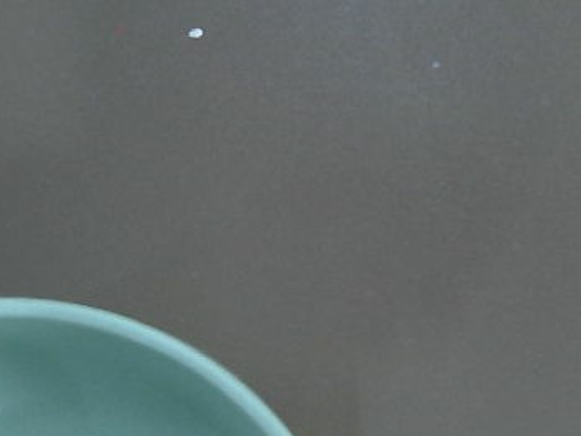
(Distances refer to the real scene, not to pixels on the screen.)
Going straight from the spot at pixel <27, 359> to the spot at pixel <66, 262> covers three centimetres.
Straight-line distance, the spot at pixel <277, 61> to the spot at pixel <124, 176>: five centimetres.
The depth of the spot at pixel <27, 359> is eighteen centimetres.
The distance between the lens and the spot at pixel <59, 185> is twenty centimetres.
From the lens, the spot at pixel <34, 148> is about twenty centimetres away.
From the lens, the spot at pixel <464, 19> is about twenty centimetres away.
